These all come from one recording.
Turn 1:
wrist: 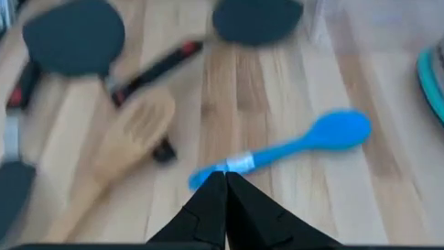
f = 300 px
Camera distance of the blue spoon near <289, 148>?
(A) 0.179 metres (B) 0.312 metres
(B) 0.312 metres
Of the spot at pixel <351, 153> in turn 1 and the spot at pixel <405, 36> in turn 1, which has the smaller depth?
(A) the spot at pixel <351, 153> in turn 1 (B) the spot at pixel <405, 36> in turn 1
(A) the spot at pixel <351, 153> in turn 1
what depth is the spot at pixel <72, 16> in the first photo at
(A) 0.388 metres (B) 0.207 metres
(A) 0.388 metres
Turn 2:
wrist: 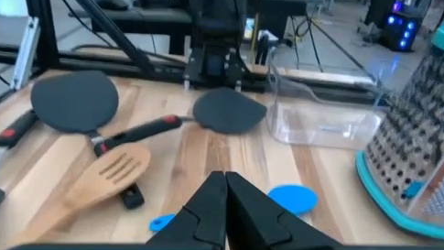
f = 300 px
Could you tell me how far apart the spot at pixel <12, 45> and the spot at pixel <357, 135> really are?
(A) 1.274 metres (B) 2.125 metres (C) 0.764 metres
(C) 0.764 metres
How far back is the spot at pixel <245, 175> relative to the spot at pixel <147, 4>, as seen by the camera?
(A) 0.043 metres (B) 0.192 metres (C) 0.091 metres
(C) 0.091 metres
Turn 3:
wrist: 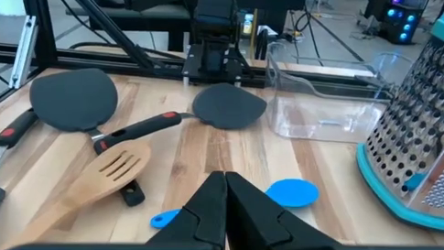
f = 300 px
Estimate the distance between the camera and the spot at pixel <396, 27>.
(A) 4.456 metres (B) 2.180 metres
(A) 4.456 metres
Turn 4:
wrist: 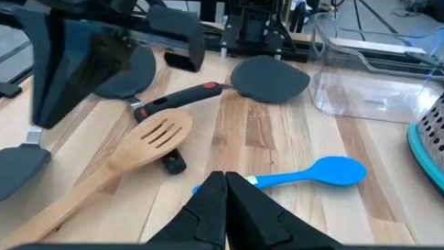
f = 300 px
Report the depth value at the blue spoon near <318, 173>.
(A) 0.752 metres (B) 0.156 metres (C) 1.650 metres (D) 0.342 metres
(D) 0.342 metres
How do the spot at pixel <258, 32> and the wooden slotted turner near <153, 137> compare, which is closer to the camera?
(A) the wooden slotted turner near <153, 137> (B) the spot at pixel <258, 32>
(A) the wooden slotted turner near <153, 137>
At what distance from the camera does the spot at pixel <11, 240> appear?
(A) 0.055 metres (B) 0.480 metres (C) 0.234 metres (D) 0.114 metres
(C) 0.234 metres
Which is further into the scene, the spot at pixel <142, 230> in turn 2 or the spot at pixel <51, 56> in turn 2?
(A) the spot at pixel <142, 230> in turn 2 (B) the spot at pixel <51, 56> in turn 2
(B) the spot at pixel <51, 56> in turn 2
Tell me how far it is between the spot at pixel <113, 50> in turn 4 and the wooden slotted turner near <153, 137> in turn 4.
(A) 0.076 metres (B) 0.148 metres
(B) 0.148 metres
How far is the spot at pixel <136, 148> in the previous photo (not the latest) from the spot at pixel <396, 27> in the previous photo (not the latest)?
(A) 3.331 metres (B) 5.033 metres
(B) 5.033 metres
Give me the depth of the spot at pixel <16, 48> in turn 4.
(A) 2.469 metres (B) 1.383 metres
(A) 2.469 metres
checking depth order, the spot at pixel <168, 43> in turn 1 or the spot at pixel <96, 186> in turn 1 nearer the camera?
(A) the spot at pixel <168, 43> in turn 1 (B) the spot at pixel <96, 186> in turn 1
(B) the spot at pixel <96, 186> in turn 1
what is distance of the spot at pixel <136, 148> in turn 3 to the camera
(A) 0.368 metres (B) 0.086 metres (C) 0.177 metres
(A) 0.368 metres
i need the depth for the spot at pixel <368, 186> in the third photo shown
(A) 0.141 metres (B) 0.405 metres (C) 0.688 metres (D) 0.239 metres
(B) 0.405 metres
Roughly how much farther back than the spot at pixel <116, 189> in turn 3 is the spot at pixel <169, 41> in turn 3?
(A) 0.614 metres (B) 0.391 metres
(A) 0.614 metres
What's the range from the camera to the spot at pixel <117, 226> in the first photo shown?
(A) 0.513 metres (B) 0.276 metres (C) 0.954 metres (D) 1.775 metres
(B) 0.276 metres
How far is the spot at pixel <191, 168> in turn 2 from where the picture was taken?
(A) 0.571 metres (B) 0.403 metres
(B) 0.403 metres
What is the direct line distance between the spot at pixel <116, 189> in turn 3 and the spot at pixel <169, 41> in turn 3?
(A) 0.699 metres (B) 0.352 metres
(A) 0.699 metres
